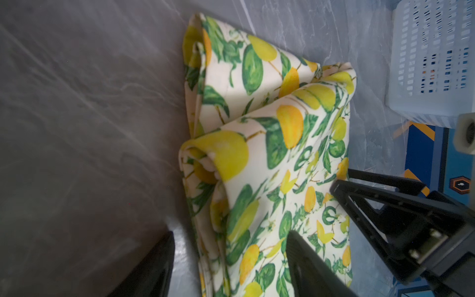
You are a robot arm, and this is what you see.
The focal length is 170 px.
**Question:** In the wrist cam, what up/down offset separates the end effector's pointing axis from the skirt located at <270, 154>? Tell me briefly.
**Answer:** Estimate: 5.0 centimetres up.

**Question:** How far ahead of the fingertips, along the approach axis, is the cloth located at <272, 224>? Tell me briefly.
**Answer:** 1.9 centimetres from the fingertips.

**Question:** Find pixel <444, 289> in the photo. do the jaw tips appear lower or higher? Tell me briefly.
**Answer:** In the photo, the jaw tips appear higher than pixel <444, 289>.

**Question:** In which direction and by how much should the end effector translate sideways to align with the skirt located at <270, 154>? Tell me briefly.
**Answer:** Just about 1.9 centimetres right.

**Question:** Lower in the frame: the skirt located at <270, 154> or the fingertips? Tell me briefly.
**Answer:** The fingertips are lower in the frame.

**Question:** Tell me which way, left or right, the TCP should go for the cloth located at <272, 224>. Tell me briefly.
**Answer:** It's right for the cloth located at <272, 224>.

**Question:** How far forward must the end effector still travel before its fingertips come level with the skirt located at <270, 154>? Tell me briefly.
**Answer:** Around 0.5 centimetres to go.

